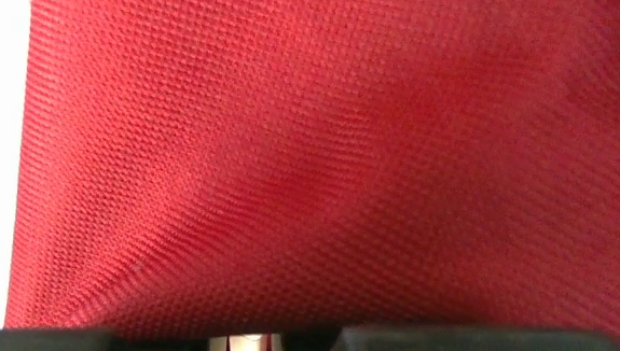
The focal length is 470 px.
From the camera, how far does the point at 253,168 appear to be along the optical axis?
2.70 inches

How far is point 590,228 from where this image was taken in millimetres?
77

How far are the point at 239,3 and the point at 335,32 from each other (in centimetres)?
1.5

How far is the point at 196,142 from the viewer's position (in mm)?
70

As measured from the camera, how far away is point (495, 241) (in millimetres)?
70

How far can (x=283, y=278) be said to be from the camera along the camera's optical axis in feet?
0.223

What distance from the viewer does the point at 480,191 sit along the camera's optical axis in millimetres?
69

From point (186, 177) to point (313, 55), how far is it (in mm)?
26

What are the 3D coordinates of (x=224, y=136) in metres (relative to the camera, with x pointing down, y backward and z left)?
(-0.006, -0.069, 0.013)

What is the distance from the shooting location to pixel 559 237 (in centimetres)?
7.4

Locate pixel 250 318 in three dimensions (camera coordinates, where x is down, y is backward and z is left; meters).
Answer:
(0.022, -0.069, 0.009)

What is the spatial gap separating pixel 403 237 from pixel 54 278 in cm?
5.9

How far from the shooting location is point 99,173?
7.4cm

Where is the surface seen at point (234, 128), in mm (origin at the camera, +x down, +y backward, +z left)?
(-7, -69, 11)

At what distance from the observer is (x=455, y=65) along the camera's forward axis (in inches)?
2.75

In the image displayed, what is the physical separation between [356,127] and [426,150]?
0.010 metres

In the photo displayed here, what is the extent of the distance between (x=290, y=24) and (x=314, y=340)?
4.6 cm

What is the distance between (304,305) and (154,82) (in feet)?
0.135
